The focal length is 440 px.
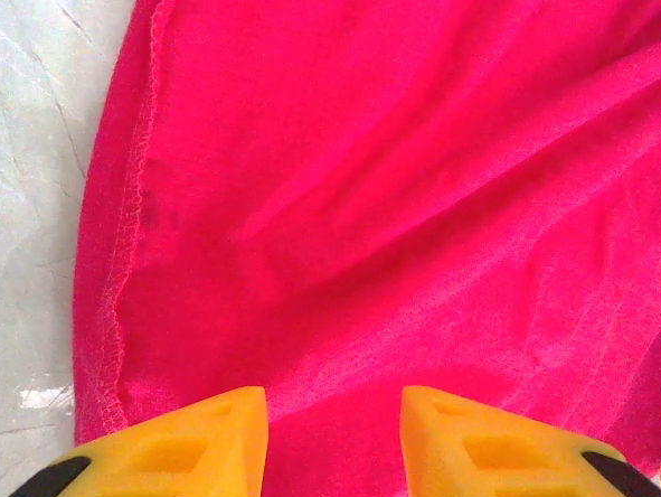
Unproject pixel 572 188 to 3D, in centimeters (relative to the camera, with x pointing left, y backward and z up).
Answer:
(-9.3, -16.7, 2.3)

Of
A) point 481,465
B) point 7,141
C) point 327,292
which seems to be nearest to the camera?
point 481,465

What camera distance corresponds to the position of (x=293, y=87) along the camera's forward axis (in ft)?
0.393

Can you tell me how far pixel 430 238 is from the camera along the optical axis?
150 millimetres

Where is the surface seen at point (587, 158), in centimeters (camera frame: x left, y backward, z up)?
(-10.1, -17.0, 3.5)

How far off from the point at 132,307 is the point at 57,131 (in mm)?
48

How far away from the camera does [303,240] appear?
0.135 metres

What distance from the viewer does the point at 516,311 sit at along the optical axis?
6.85 inches

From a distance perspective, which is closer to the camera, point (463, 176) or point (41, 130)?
point (41, 130)

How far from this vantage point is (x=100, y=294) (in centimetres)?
11.4

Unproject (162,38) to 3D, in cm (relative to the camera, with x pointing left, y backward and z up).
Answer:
(4.0, -10.4, 5.0)

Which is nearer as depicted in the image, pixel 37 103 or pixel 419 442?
pixel 419 442

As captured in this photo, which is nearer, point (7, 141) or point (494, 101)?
point (7, 141)

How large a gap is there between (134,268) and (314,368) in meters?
0.060

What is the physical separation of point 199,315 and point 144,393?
0.025 m

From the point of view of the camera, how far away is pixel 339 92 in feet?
0.413

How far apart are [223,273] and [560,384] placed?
0.164 m

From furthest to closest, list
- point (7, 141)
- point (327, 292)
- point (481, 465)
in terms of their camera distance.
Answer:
point (327, 292), point (7, 141), point (481, 465)

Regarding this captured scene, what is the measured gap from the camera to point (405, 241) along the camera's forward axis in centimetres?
14.8

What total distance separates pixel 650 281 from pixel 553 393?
0.073 m

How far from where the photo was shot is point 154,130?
109mm

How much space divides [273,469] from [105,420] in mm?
57

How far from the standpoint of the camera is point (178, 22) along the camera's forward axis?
105 mm
